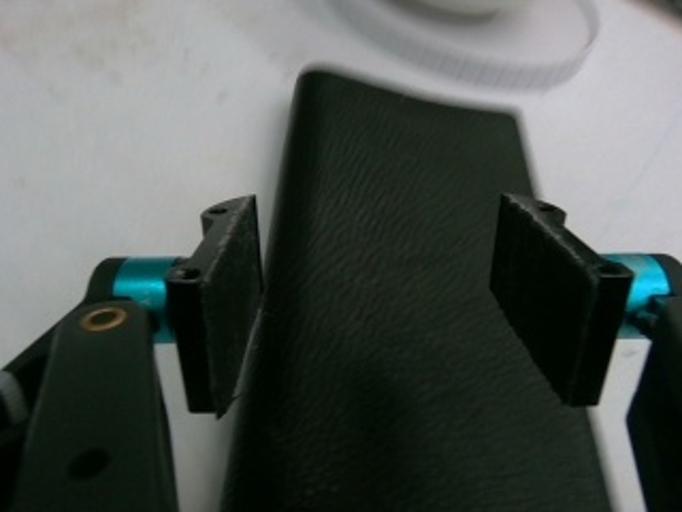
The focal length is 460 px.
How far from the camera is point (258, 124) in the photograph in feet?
0.614

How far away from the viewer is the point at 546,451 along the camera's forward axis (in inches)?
4.65

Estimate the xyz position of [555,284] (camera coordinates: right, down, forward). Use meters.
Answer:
(0.039, 0.005, 0.085)

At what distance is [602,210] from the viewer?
0.654ft

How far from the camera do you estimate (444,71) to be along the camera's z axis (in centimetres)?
23.1

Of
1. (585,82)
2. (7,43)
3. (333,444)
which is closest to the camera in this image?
(333,444)

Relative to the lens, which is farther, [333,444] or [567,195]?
[567,195]

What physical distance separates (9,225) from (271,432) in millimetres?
104

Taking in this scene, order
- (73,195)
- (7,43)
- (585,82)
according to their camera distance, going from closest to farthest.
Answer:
(73,195)
(7,43)
(585,82)

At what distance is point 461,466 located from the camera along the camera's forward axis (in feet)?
0.370

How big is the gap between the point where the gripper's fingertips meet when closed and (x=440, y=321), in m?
0.032

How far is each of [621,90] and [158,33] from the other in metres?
0.247

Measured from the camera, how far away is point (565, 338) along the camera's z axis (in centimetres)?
8.2

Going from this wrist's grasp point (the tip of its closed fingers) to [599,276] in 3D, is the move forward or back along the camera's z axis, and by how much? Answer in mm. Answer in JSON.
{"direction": "back", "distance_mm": 38}

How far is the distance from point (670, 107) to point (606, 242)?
132 millimetres

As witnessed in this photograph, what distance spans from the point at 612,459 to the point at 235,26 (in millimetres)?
232

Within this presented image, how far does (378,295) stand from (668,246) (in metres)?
0.141

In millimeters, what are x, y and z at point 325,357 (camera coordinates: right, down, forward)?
(-4, 27, 123)

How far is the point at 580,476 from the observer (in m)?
0.116

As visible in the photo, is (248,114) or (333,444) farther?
(248,114)

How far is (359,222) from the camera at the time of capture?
0.486ft

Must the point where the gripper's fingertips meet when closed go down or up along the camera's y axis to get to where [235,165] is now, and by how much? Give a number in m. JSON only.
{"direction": "up", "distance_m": 0.040}

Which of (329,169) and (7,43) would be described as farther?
(7,43)

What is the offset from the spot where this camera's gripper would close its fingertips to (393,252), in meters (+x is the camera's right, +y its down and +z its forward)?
(0.008, -0.007, 0.032)

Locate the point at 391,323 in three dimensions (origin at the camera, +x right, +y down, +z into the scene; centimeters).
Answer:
(1.4, 1.9, 13.2)

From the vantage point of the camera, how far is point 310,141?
0.165 m

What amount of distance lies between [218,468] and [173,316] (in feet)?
0.200
